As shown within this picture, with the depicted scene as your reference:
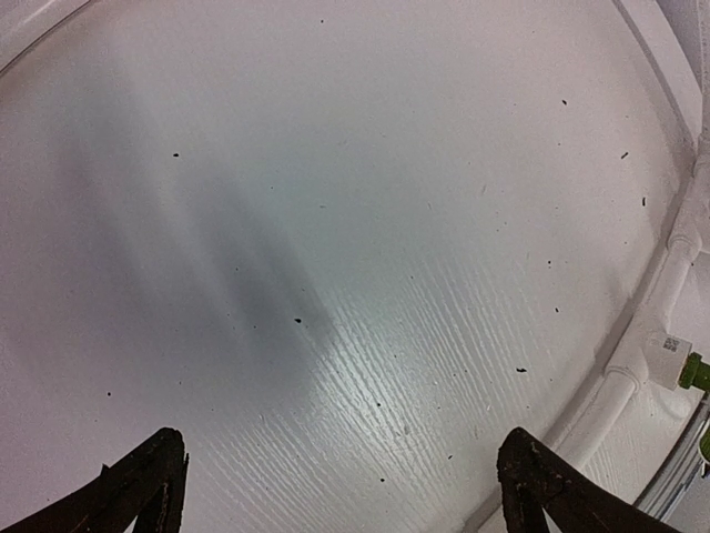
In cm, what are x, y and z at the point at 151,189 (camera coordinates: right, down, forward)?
(-9.0, -3.2, 15.7)

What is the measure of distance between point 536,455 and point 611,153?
0.27 m

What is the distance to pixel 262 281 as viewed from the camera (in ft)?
0.56

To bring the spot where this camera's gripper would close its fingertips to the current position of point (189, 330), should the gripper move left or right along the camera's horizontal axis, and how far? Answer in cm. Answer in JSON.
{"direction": "left", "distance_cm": 7.2}

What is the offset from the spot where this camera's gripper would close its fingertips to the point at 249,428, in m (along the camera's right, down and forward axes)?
(-0.047, 0.029, 0.072)

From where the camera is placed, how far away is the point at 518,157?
214 millimetres

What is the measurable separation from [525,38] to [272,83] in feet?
0.63

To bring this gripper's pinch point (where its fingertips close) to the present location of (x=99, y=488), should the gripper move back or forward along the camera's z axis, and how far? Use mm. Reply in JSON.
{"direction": "back", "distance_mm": 36}

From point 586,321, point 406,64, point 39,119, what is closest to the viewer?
point 39,119

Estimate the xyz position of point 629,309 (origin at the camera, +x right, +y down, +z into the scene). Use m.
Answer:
(0.231, 0.040, 0.246)

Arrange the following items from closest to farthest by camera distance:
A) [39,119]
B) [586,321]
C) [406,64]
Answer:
[39,119] < [406,64] < [586,321]

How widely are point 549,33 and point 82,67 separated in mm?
321

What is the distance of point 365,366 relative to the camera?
0.18m

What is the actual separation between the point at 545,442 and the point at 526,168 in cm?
18.7

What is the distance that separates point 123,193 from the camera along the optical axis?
6.03 inches

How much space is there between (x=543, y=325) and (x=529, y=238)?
0.06 meters

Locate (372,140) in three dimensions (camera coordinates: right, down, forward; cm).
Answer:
(1.4, -6.1, 18.7)

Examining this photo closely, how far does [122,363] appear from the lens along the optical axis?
0.15 m

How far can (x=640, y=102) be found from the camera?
0.27 m

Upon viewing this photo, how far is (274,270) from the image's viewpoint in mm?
172

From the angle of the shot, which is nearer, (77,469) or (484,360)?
(77,469)

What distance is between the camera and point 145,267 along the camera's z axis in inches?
6.12

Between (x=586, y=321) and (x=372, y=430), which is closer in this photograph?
(x=372, y=430)

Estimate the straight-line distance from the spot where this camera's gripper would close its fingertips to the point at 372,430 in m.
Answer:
0.10

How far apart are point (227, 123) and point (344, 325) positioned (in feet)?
0.37

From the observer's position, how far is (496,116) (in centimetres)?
21.1

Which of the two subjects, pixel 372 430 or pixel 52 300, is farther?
pixel 372 430
